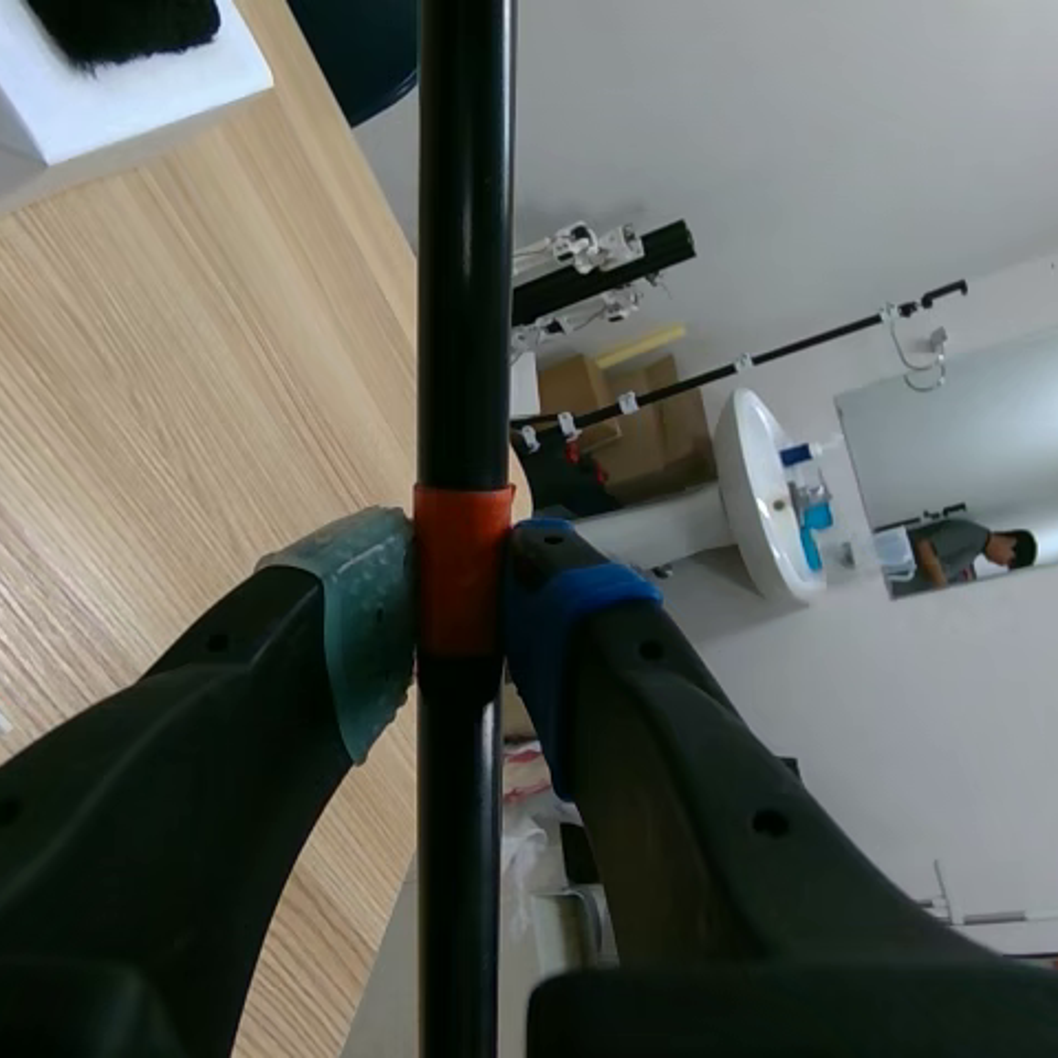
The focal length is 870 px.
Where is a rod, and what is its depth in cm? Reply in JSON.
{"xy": [466, 34], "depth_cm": 10.2}
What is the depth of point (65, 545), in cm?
30.5
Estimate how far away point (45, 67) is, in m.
0.24
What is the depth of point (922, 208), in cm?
202.1
